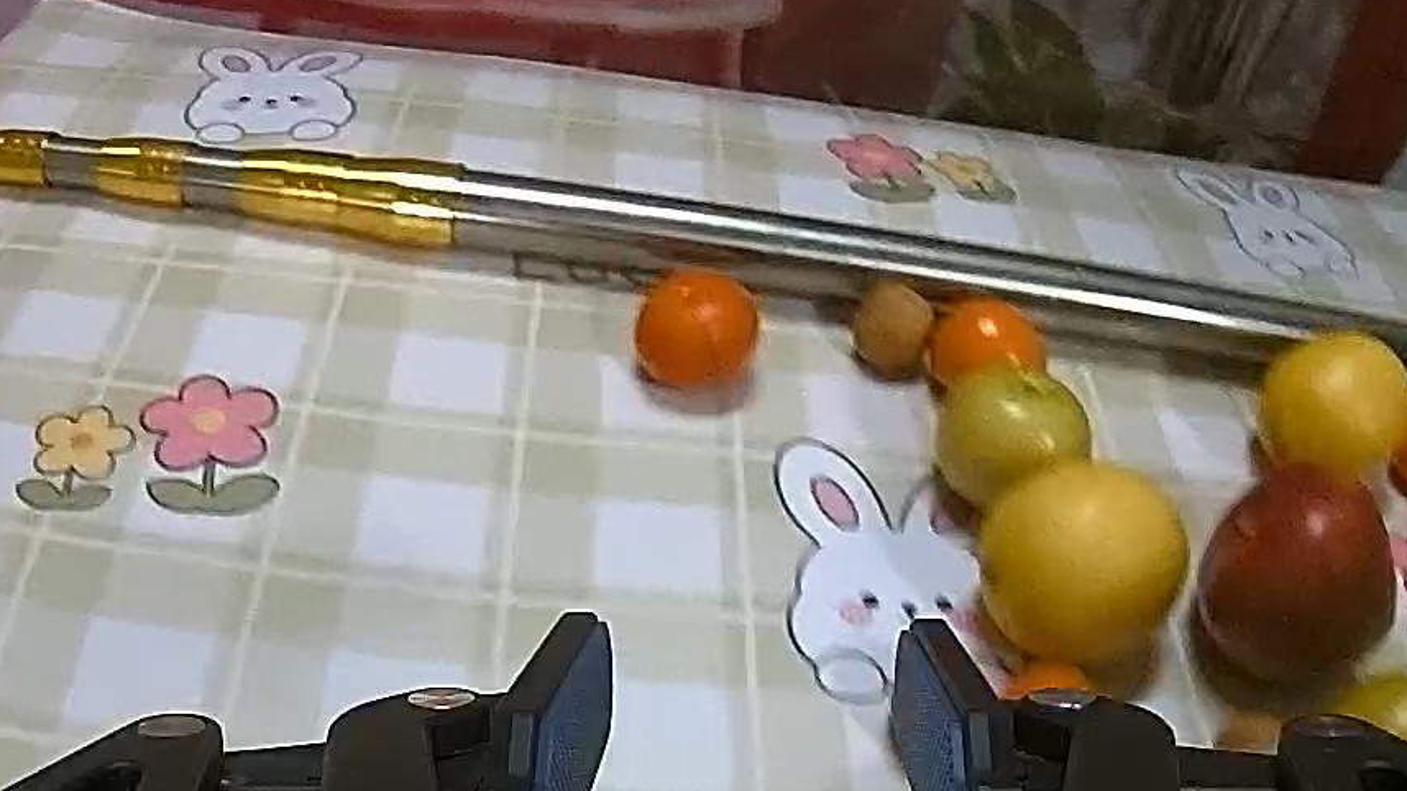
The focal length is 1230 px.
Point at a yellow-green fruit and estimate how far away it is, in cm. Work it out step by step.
Location: (1002, 424)
Endpoints: (936, 460), (1071, 393)
Size in the image = √((1071 − 936)² + (460 − 393)²) = 151 px
Real size ≈ 4.5 cm
Distance = focal length × real size ÷ size in the image = 1230 × 4.5 ÷ 151 = 36.7 cm
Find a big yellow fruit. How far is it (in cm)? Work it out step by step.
Location: (1084, 550)
Endpoints: (1060, 661), (1100, 461)
Size in the image = √((1100 − 1060)² + (661 − 461)²) = 204 px
Real size ≈ 5.5 cm
Distance = focal length × real size ÷ size in the image = 1230 × 5.5 ÷ 204 = 33.2 cm
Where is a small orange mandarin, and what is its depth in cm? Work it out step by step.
Location: (701, 320)
Endpoints: (634, 329), (757, 329)
Size in the image = 757 − 634 = 123 px
Real size ≈ 3.8 cm
Distance = focal length × real size ÷ size in the image = 1230 × 3.8 ÷ 123 = 38.0 cm
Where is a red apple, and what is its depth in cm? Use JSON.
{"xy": [1294, 603], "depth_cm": 31.0}
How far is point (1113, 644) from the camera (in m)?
0.310
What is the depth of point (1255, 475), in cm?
41.2
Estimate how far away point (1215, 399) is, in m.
0.441
